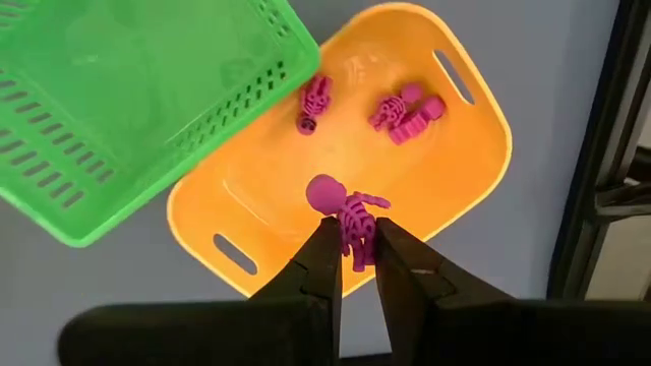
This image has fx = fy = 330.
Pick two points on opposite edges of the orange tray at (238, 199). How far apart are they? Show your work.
True size ≈ 15.6 cm
Opposite edges: (222, 277), (471, 62)
Size in pixels = √((471 - 222)² + (277 - 62)²) = 329 px
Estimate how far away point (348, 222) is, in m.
0.104
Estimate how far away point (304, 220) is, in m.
0.226
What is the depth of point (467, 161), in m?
0.177
